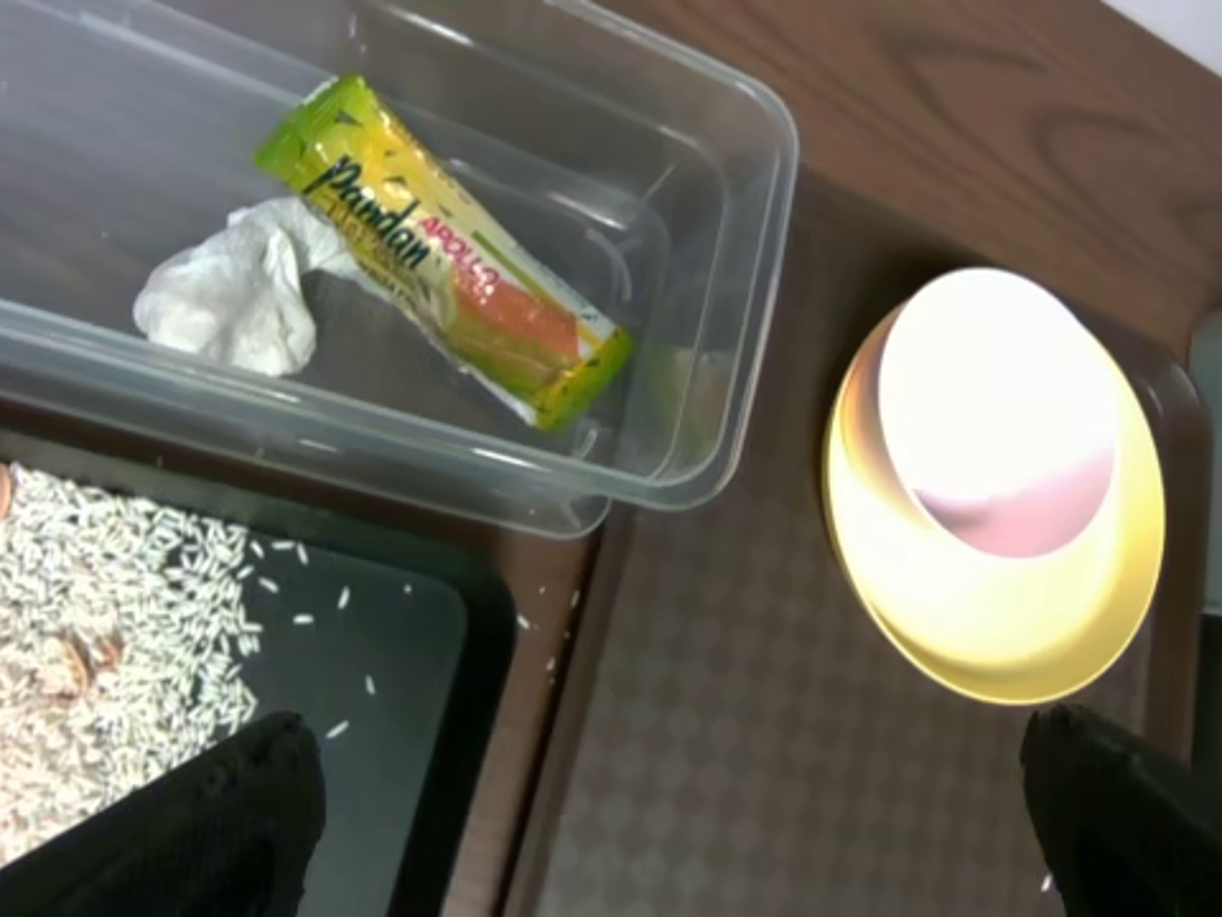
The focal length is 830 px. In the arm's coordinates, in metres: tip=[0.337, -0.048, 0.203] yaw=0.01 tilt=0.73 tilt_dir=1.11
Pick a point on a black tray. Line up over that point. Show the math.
Black tray: at (421, 635)
Where the gripper would land: (436, 655)
Error right in the picture ~ -0.005 m
Error up in the picture ~ 0.007 m
Picture right, in the arm's axes = (cos(yaw), sin(yaw)) = (cos(0.01), sin(0.01)) = (1.000, 0.010)
Picture up, in the arm's axes = (-sin(yaw), cos(yaw)) = (-0.010, 1.000)
Move = error right * picture right + error up * picture up = -0.005 * (1.000, 0.010) + 0.007 * (-0.010, 1.000) = (-0.005, 0.007) m
Target = tip + move = (0.337, -0.048) + (-0.005, 0.007) = (0.332, -0.041) m
Length of the move = sqrt((-0.005)**2 + 0.007**2) = 0.009 m
Lined up before moving (within 0.02 m)? 0.009 < 0.02, so yes
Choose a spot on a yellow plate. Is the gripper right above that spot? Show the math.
Yellow plate: at (1014, 625)
Where the gripper would land: (436, 655)
Error right in the picture ~ 0.252 m
Error up in the picture ~ 0.010 m
Picture right, in the arm's axes = (cos(yaw), sin(yaw)) = (cos(0.01), sin(0.01)) = (1.000, 0.010)
Picture up, in the arm's axes = (-sin(yaw), cos(yaw)) = (-0.010, 1.000)
Move = error right * picture right + error up * picture up = 0.252 * (1.000, 0.010) + 0.010 * (-0.010, 1.000) = (0.252, 0.013) m
Target = tip + move = (0.337, -0.048) + (0.252, 0.013) = (0.589, -0.035) m
Length of the move = sqrt(0.252**2 + 0.013**2) = 0.252 m
Lined up (within 0.02 m)? 0.252 >= 0.02, so no
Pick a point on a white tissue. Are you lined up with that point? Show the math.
White tissue: at (222, 309)
Where the gripper would land: (436, 655)
Error right in the picture ~ -0.073 m
Error up in the picture ~ 0.104 m
Picture right, in the arm's axes = (cos(yaw), sin(yaw)) = (cos(0.01), sin(0.01)) = (1.000, 0.010)
Picture up, in the arm's axes = (-sin(yaw), cos(yaw)) = (-0.010, 1.000)
Move = error right * picture right + error up * picture up = -0.073 * (1.000, 0.010) + 0.104 * (-0.010, 1.000) = (-0.074, 0.103) m
Target = tip + move = (0.337, -0.048) + (-0.074, 0.103) = (0.263, 0.055) m
Length of the move = sqrt((-0.074)**2 + 0.103**2) = 0.127 m
Lined up (within 0.02 m)? 0.127 >= 0.02, so no
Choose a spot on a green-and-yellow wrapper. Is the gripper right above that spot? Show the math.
Green-and-yellow wrapper: at (500, 314)
Where the gripper would land: (436, 655)
Error right in the picture ~ 0.013 m
Error up in the picture ~ 0.120 m
Picture right, in the arm's axes = (cos(yaw), sin(yaw)) = (cos(0.01), sin(0.01)) = (1.000, 0.010)
Picture up, in the arm's axes = (-sin(yaw), cos(yaw)) = (-0.010, 1.000)
Move = error right * picture right + error up * picture up = 0.013 * (1.000, 0.010) + 0.120 * (-0.010, 1.000) = (0.012, 0.120) m
Target = tip + move = (0.337, -0.048) + (0.012, 0.120) = (0.349, 0.072) m
Length of the move = sqrt(0.012**2 + 0.120**2) = 0.121 m
Lined up (within 0.02 m)? 0.121 >= 0.02, so no
